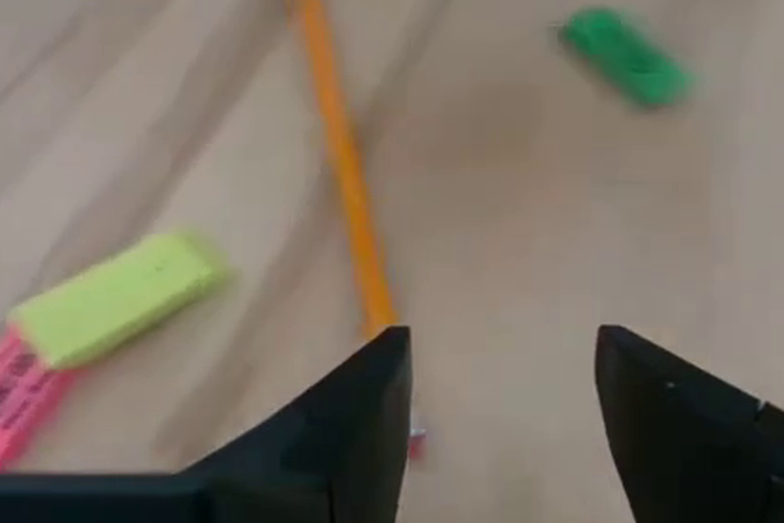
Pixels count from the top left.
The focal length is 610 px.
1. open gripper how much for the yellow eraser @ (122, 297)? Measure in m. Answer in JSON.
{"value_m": 0.023}
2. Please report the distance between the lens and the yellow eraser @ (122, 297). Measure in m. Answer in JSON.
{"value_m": 0.159}
